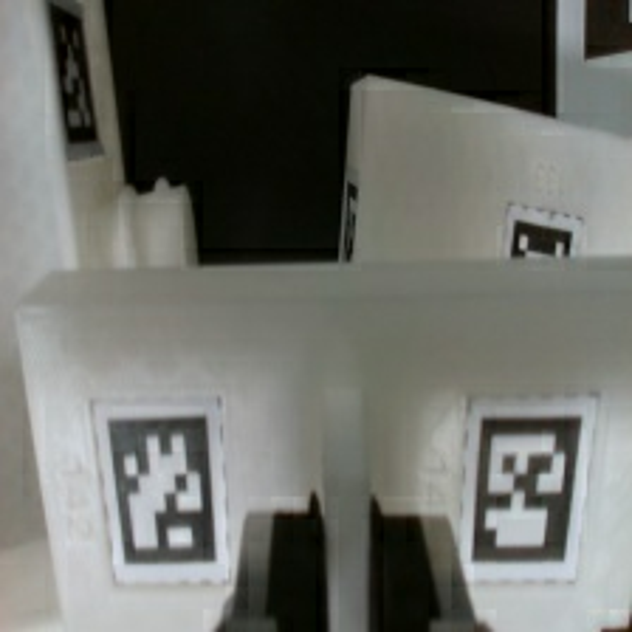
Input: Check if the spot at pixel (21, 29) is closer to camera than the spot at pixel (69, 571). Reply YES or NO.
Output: NO.
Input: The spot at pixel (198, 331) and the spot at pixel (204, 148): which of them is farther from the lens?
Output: In this photo, of the spot at pixel (198, 331) and the spot at pixel (204, 148), the more distant one is the spot at pixel (204, 148).
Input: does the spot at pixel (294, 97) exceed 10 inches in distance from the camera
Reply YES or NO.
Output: NO.
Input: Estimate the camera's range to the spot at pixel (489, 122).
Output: In camera coordinates, the spot at pixel (489, 122) has a depth of 5.4 inches.
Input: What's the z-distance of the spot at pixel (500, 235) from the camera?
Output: From where the picture was taken, the spot at pixel (500, 235) is about 5.6 inches away.
